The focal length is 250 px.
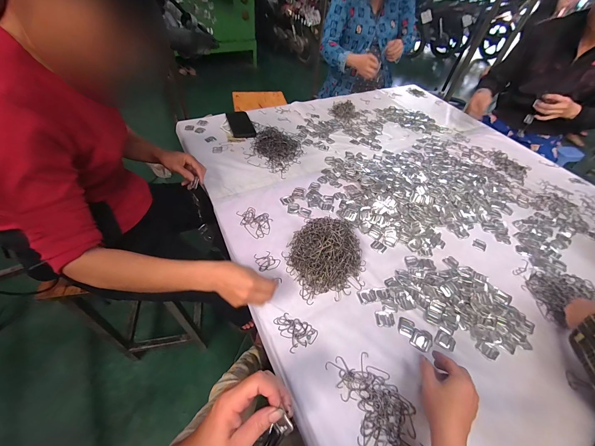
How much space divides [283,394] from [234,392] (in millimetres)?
58

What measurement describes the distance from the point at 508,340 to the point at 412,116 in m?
0.904

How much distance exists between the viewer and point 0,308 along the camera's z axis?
3.819ft

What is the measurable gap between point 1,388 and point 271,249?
128.4 cm

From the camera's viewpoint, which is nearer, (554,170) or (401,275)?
(401,275)

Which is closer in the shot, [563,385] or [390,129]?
[563,385]

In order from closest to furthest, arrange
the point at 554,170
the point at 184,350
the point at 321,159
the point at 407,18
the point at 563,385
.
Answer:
the point at 563,385, the point at 321,159, the point at 554,170, the point at 184,350, the point at 407,18

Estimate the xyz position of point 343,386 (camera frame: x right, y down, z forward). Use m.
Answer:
(0.079, 0.278, 0.433)

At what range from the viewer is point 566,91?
98.9cm

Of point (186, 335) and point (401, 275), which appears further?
point (186, 335)

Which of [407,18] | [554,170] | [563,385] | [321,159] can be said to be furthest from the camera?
[407,18]

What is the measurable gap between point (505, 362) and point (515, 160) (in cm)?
80.6

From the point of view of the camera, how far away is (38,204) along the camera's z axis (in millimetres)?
361

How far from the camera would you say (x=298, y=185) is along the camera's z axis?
2.490 ft

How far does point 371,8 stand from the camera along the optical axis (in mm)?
1187

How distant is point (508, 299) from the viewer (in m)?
0.551

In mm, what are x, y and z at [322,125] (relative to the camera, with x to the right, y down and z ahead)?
(99, -384, 997)

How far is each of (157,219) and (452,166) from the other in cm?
94.1

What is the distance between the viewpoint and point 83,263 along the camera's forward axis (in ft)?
1.312

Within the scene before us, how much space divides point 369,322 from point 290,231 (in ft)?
0.901

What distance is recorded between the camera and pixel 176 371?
1.081 m

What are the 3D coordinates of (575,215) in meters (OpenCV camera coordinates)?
(0.841, -0.022, 0.770)

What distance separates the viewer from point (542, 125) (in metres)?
1.114
